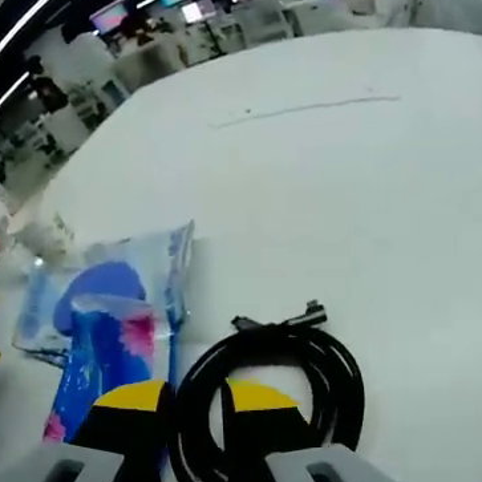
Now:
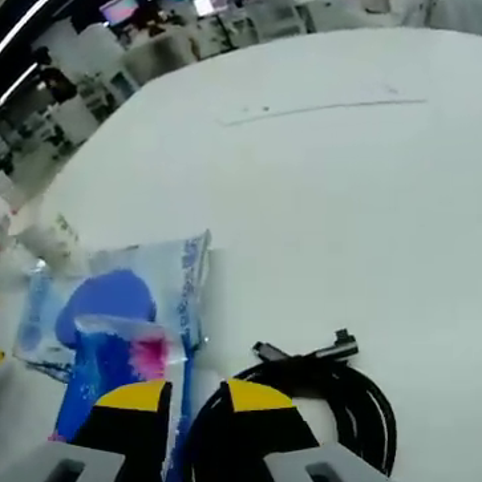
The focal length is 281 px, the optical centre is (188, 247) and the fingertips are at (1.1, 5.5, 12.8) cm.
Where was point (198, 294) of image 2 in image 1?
[182, 277]
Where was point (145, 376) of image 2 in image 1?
[135, 352]
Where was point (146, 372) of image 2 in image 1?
[136, 348]
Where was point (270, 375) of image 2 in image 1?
[247, 343]
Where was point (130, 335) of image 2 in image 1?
[121, 314]
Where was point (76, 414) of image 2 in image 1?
[72, 397]
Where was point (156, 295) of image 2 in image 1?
[145, 281]
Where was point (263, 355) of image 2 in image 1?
[240, 326]
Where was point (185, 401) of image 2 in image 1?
[171, 371]
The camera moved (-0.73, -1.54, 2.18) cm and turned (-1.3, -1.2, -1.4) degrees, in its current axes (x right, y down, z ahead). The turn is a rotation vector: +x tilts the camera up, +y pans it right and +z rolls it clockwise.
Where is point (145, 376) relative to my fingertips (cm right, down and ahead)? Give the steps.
In image 1: (135, 352)
Lens distortion: too large to triangulate
Estimated depth ≈ 16.5 cm
Right of the camera ≈ -2.8 cm
Down from the camera ≈ 8.3 cm
From the fingertips = (right, down, depth) − fingertips = (-2.8, 8.3, 16.5) − (1.1, 5.5, 12.8) = (-3.9, 2.8, 3.7) cm
Between the fingers? no
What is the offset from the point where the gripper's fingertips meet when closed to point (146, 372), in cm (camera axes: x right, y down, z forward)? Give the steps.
In image 1: (136, 348)
Lens distortion: too large to triangulate
Estimated depth ≈ 16.6 cm
Right of the camera ≈ -2.7 cm
Down from the camera ≈ 8.0 cm
From the fingertips = (right, down, depth) − fingertips = (-2.7, 8.0, 16.6) − (1.1, 5.5, 12.8) = (-3.8, 2.5, 3.8) cm
Between the fingers? no
